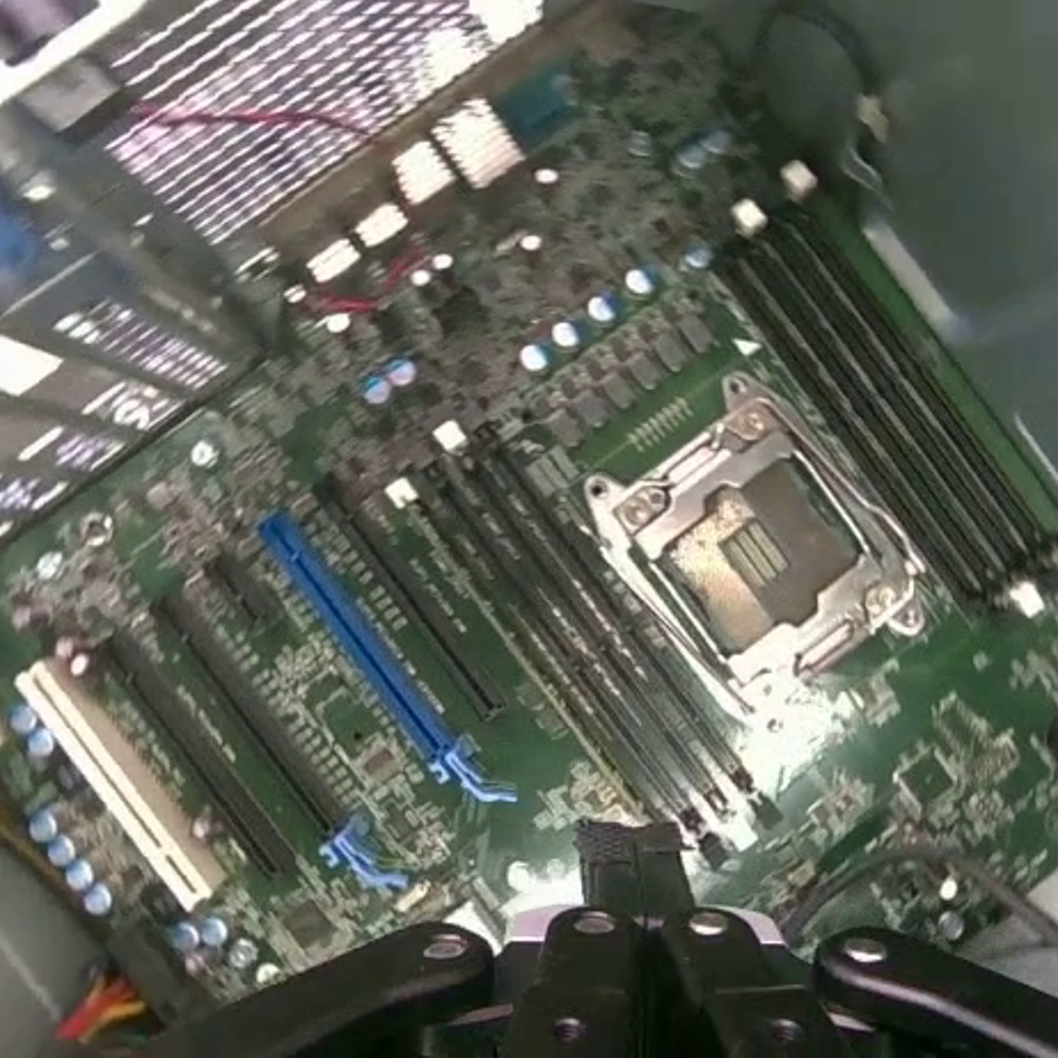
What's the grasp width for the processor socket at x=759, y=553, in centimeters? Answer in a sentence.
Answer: A grasp on the processor socket at x=759, y=553 requires a jaw opening of about 7.5 cm.
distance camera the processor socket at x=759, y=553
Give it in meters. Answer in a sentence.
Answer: The processor socket at x=759, y=553 has a depth from the camera of 0.291 m.
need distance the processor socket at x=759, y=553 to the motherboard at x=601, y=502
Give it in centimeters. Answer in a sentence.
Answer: The actual distance between the processor socket at x=759, y=553 and the motherboard at x=601, y=502 is close to 5.3 cm.
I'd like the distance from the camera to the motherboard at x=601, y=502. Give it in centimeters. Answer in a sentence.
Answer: The distance between the lens and the motherboard at x=601, y=502 is 28.9 cm.
